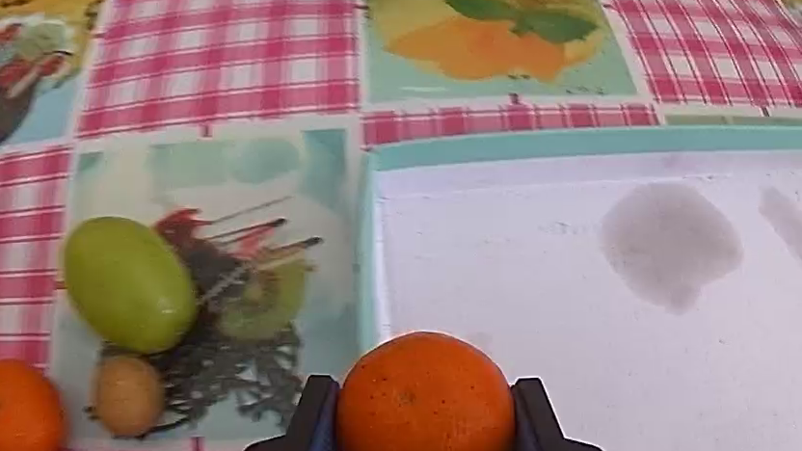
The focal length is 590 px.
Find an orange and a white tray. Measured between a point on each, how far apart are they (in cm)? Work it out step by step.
Orange: pixel (425, 408), depth ≈ 10.1 cm
White tray: pixel (773, 399), depth ≈ 18.4 cm
Gap across the image ≈ 13.3 cm
Depth gap = 18.4 - 10.1 = 8.3 cm
Straight-line distance = √(gap across the image² + depth gap²) = √(13.3² + 8.3²) = 15.7 cm
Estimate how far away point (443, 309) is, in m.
0.19
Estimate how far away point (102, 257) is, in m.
0.17
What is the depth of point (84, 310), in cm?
16.6
